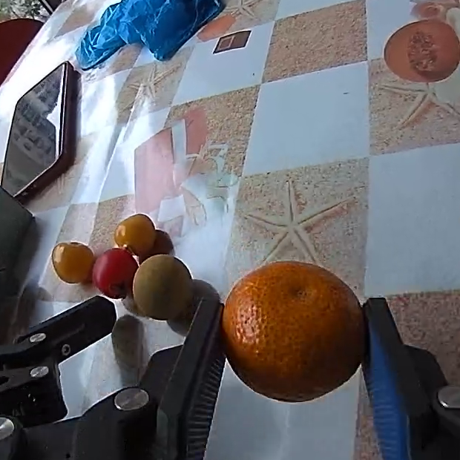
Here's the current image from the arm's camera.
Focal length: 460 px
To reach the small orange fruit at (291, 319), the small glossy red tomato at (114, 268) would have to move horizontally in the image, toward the right.
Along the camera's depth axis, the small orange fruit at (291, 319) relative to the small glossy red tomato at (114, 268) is closer.
